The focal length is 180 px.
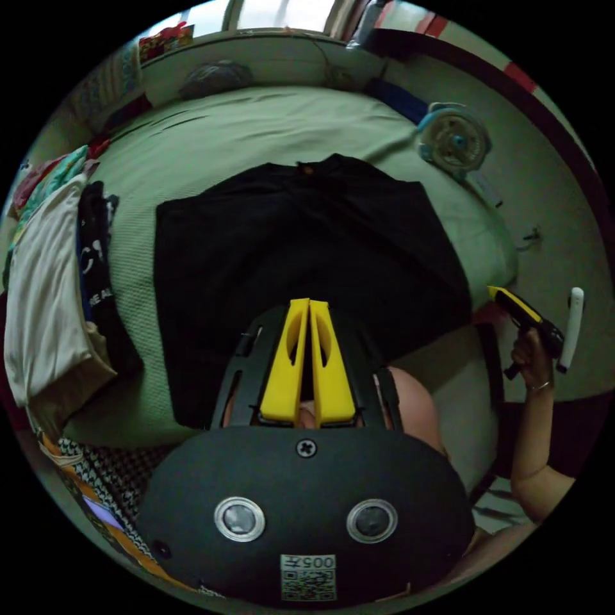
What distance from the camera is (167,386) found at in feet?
0.805

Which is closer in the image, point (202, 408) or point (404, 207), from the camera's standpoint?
point (202, 408)

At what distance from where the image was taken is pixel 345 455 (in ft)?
0.149

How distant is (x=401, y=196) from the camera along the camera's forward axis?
1.277 feet

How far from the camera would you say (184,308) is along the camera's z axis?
26.6 cm

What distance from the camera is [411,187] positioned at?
407mm

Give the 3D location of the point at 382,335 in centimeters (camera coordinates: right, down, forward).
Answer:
(13.8, 4.4, 32.3)

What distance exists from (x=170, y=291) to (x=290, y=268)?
0.223 meters

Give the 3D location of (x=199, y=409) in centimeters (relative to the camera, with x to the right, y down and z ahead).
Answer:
(-19.2, 16.9, 25.0)

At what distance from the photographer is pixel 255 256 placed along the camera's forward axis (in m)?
0.301

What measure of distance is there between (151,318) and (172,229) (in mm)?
177

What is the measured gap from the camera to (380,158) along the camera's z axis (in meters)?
0.433

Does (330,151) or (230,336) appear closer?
(230,336)

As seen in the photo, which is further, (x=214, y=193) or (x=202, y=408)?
(x=214, y=193)

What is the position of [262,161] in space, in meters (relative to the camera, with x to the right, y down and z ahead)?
(-0.124, -0.393, 0.360)

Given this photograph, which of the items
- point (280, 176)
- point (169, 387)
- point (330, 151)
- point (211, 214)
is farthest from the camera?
point (330, 151)

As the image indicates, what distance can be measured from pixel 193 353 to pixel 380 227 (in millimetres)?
450

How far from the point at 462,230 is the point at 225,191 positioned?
729 millimetres

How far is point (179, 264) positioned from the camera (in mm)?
272

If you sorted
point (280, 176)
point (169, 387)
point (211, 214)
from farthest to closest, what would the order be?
point (280, 176) > point (211, 214) > point (169, 387)

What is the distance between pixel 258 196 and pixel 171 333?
1.034ft

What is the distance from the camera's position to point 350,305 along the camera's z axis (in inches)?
12.39

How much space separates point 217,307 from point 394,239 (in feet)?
1.265
